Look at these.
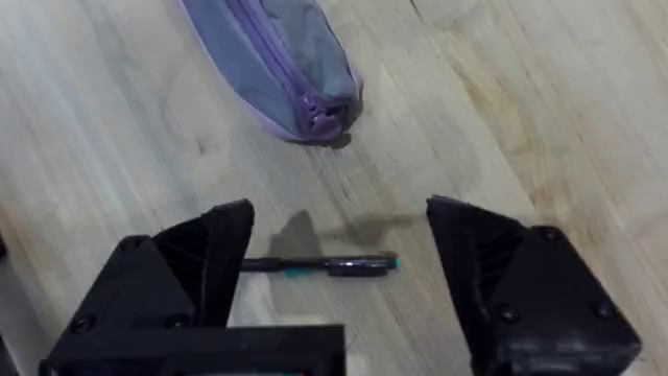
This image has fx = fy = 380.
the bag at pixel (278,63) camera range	0.229 m
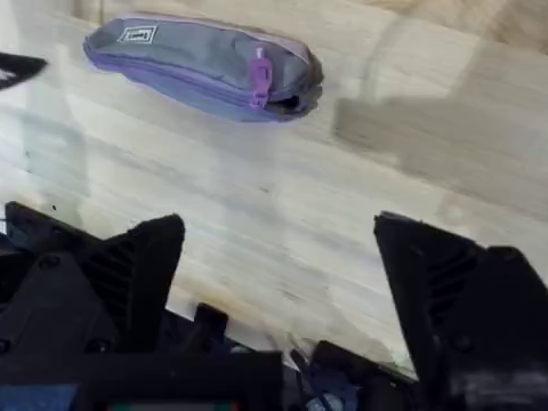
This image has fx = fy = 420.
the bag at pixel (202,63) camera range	0.355 m
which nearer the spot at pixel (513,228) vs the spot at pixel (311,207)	the spot at pixel (513,228)
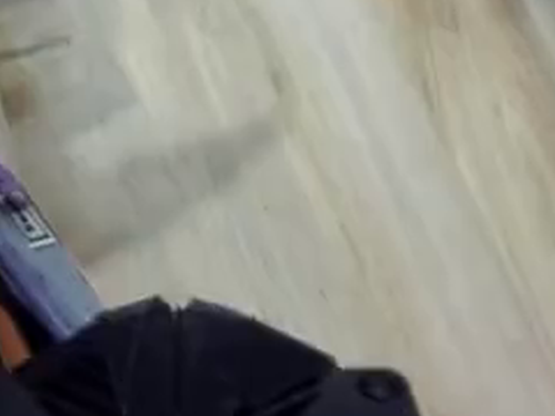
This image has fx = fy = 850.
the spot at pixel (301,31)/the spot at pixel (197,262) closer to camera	the spot at pixel (197,262)
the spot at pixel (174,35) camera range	0.458 m
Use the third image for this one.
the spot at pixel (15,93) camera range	0.416 m
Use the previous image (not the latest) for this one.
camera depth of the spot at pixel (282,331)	0.550 m
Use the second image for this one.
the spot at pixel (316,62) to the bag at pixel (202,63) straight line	0.116 m
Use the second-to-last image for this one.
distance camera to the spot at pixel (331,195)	0.453 m
